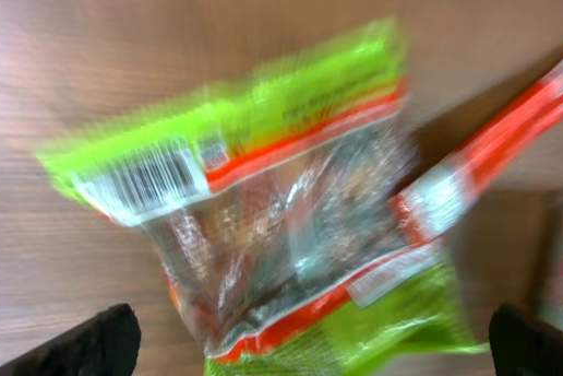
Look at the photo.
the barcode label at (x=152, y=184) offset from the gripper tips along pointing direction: 0.039 metres
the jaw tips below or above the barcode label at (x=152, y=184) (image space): below
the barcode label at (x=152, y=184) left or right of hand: left
